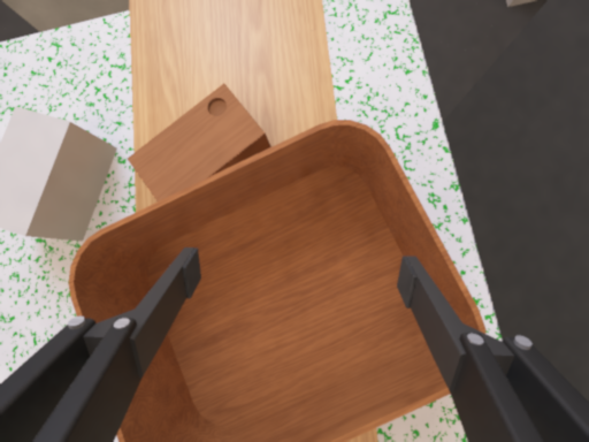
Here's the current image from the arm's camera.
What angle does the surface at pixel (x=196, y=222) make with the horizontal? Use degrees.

89 degrees

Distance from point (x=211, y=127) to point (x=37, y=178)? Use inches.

6.0 inches

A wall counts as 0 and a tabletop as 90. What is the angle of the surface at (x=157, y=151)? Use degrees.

90 degrees

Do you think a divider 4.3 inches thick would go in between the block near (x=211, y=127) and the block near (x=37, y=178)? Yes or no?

no

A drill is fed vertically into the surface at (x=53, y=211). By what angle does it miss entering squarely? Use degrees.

90 degrees

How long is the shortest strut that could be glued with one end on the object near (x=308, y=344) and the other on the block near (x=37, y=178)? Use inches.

3.0 inches

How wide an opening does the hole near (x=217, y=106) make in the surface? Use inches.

0.7 inches

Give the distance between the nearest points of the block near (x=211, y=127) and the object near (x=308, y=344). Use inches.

0.3 inches

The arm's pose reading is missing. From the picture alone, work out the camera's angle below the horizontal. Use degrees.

81 degrees

